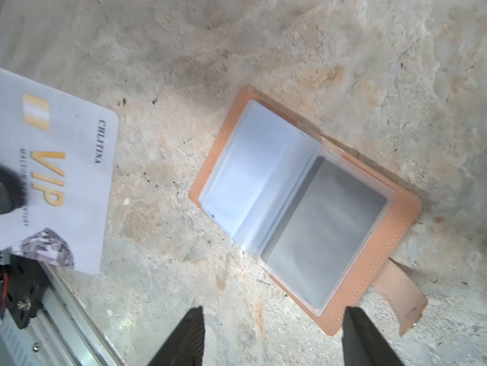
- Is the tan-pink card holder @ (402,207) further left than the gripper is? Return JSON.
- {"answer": false}
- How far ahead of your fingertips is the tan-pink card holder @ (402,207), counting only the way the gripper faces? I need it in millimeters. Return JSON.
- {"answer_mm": 89}
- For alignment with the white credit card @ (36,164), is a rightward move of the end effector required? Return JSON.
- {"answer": false}
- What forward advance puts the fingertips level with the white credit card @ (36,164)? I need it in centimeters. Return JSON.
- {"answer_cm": 4.7}
